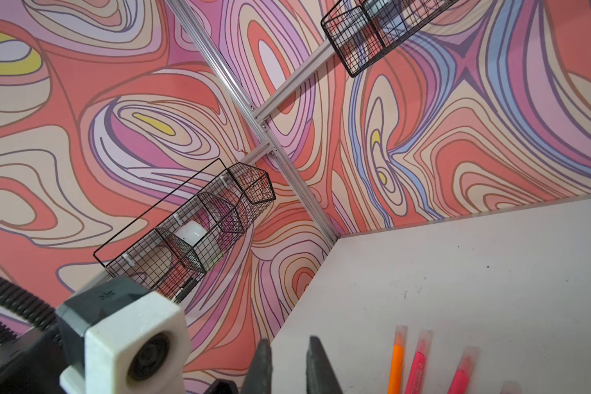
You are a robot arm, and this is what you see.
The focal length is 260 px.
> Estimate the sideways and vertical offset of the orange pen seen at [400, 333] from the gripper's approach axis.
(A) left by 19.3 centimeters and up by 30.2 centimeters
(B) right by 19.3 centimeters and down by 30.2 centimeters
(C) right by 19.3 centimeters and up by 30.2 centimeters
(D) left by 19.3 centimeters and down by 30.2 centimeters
(B) right by 19.3 centimeters and down by 30.2 centimeters
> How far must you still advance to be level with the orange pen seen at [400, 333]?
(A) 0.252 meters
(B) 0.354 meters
(A) 0.252 meters
